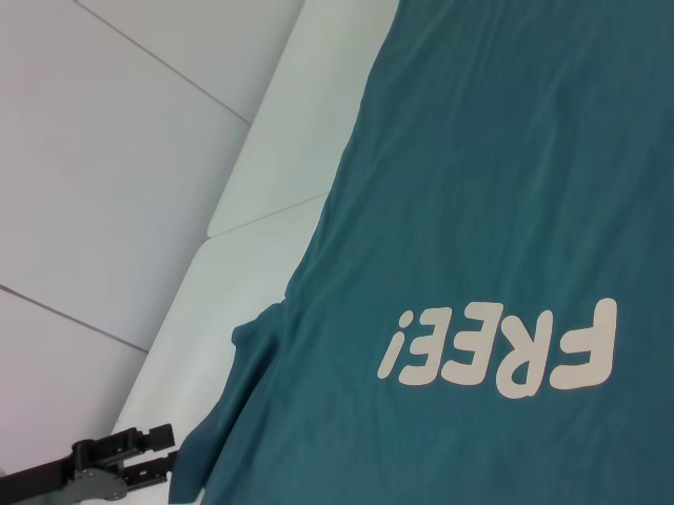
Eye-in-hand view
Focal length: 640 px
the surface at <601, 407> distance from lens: 30 centimeters
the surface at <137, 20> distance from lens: 89 centimeters
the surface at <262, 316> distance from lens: 61 centimeters
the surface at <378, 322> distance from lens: 46 centimeters
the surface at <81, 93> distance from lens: 84 centimeters
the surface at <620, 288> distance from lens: 32 centimeters
